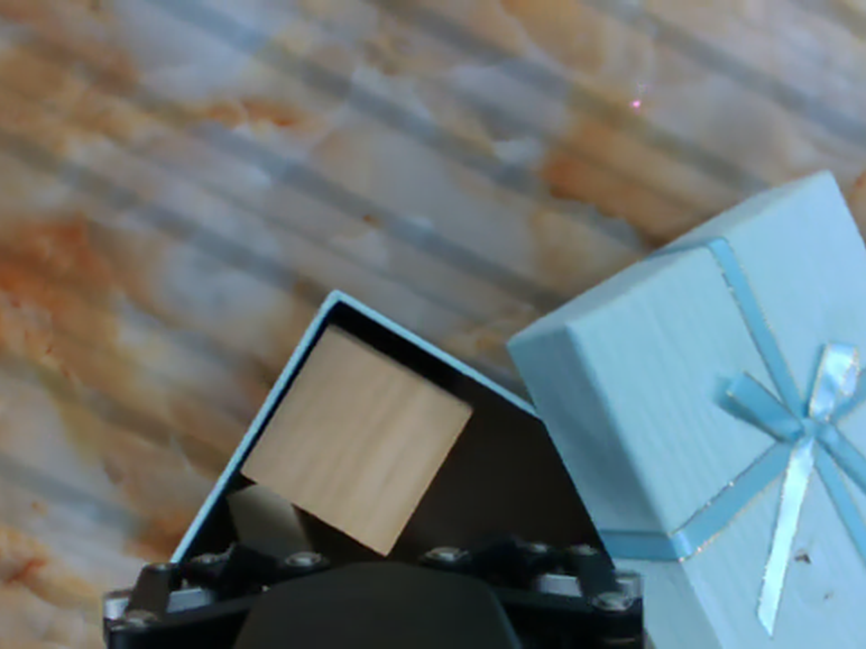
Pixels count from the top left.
Prompt: Width of the wooden block at (356, 442) please. Measure in mm. Just the number.
Response: 57

Prompt: Depth of the wooden block at (356, 442) from the viewer in mm? Just the number.
Response: 276

